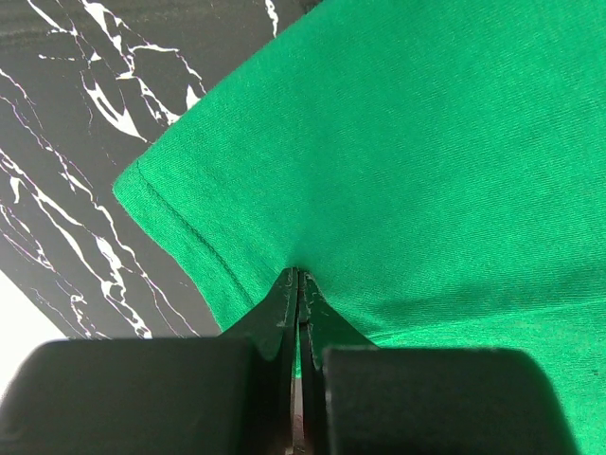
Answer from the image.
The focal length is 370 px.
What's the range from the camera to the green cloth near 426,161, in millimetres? The green cloth near 426,161 has a depth from the camera of 108 millimetres.
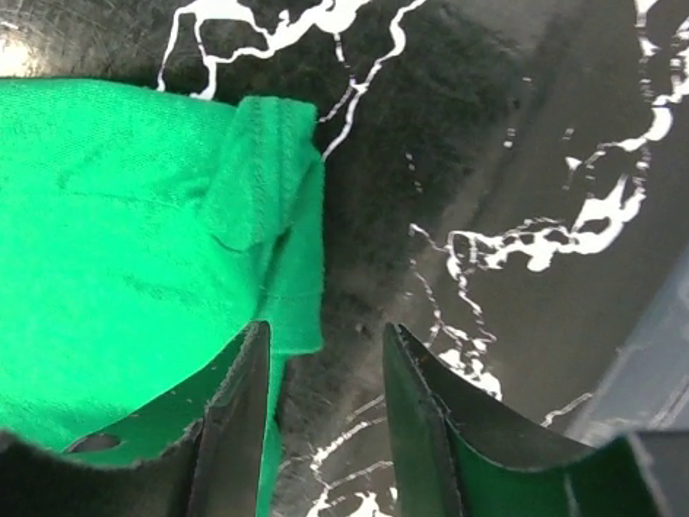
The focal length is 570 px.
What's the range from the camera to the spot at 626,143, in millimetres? The spot at 626,143 has a depth from the camera of 179 millimetres.
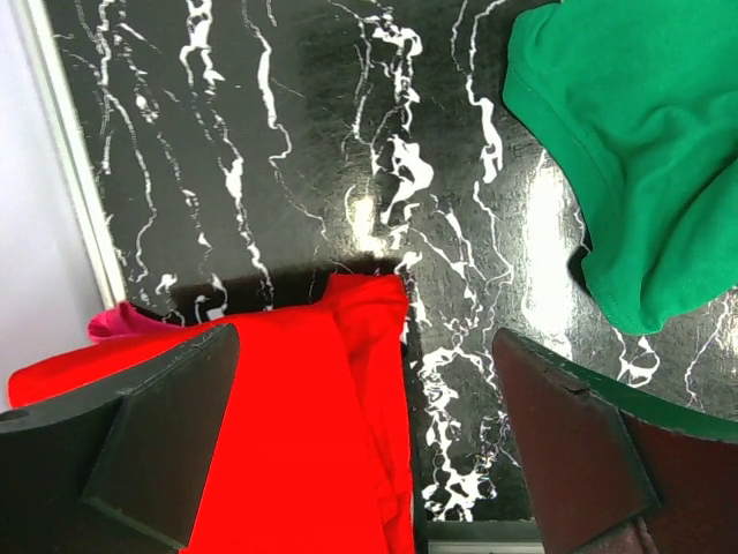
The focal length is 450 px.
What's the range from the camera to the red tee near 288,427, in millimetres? The red tee near 288,427 has a depth from the camera of 263 millimetres.
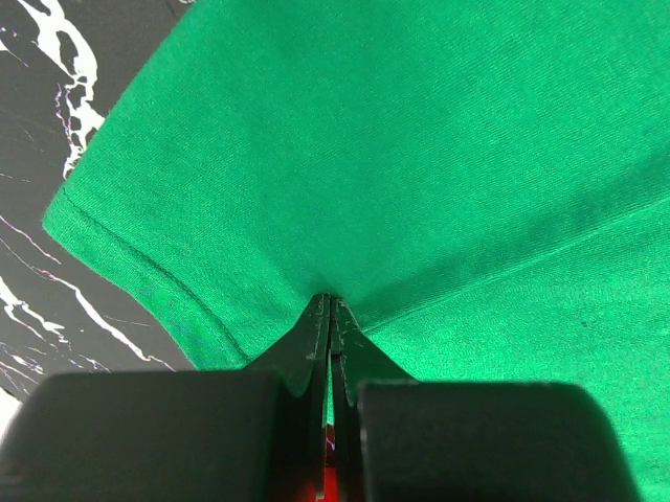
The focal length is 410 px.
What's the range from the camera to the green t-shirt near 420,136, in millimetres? The green t-shirt near 420,136 has a depth from the camera of 106 millimetres.
